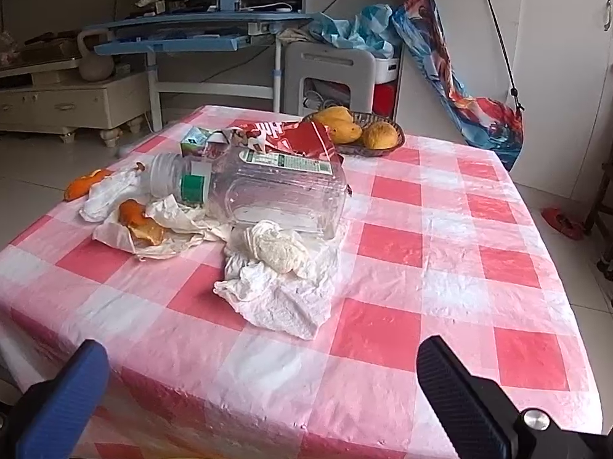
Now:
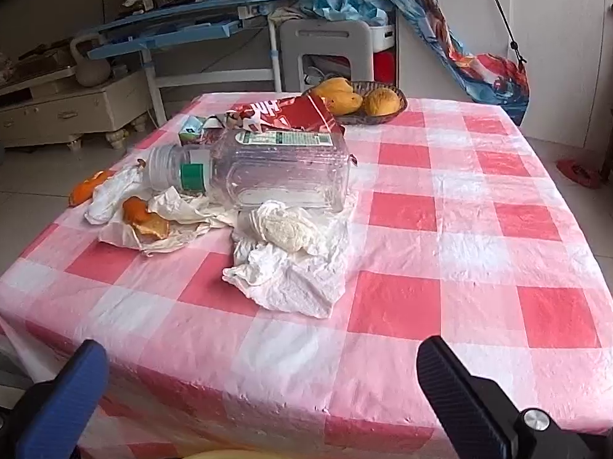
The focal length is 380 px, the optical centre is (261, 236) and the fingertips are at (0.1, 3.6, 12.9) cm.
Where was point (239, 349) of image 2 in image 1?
[224, 361]
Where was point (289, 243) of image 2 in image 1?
[280, 264]
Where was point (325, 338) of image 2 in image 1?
[308, 358]
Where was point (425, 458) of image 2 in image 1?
out of view
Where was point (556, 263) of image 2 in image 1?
[533, 309]
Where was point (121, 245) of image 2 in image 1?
[115, 246]
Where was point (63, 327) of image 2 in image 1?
[50, 320]
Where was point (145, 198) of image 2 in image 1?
[142, 202]
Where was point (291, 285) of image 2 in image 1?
[279, 305]
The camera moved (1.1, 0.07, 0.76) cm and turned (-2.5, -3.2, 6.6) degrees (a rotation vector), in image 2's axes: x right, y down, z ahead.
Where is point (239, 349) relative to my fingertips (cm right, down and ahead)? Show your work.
Match in image 1: (224, 361)
Lens distortion: small
Without the rotation = (224, 361) rotated by (2.5, 3.2, -6.6) degrees = (259, 345)
Parallax in x = 259 - 239 = 20 px
Pixels from centre = 259 - 261 = -2 px
Depth = (focal length * move right - pixels from centre * move ahead) / parallax = (380 * 1.1 - (-2) * 0.76) / 20 = (418 - (-1.52)) / 20 = 419.52 / 20 = 21.0 cm
Right of the camera ≈ -1.2 cm
Down from the camera ≈ 6.4 cm
Offset = (right, down, depth) - fingertips = (-1.2, 6.4, 21.0) - (0.1, 3.6, 12.9) = (-1.3, 2.8, 8.1) cm
Between the fingers? no
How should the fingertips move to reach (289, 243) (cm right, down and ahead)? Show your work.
Match in image 1: (280, 264)
Lens distortion: small
Without the rotation = (280, 264) rotated by (2.5, 3.2, -6.6) degrees = (303, 244)
Parallax in x = 303 - 289 = 14 px
Pixels from centre = 303 - 261 = 42 px
Depth = (focal length * move right - pixels from centre * move ahead) / parallax = (380 * 1.1 - 42 * 0.76) / 14 = (418 - 31.92) / 14 = 386.08 / 14 = 27.6 cm
Right of the camera = (x - centre x) * depth / focal length = (289 - 261) * 27.6 / 380 = 2.0 cm
Down from the camera = (y - centre y) * depth / focal length = (243 - 236) * 27.6 / 380 = 0.5 cm
Offset = (right, down, depth) - fingertips = (2.0, 0.5, 27.6) - (0.1, 3.6, 12.9) = (1.9, -3.1, 14.7) cm
Between the fingers? no
